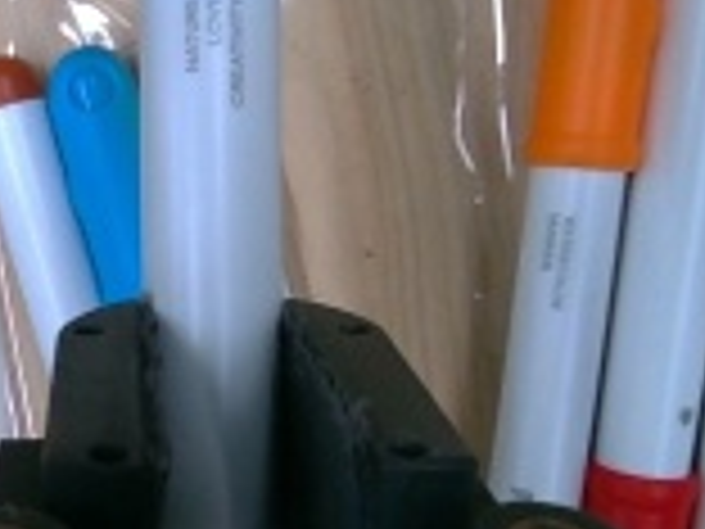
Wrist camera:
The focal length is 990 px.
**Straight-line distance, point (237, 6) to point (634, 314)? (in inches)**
They're about 3.8 in apart.

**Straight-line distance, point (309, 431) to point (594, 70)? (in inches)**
They're about 3.7 in apart.

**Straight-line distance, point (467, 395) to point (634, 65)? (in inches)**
They're about 2.4 in apart.

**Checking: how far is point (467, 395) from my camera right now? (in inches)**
Roughly 7.3 in.

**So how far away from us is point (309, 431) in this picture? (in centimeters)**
Depth: 9.2 cm.

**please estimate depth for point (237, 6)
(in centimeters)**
Looks like 10.1 cm.

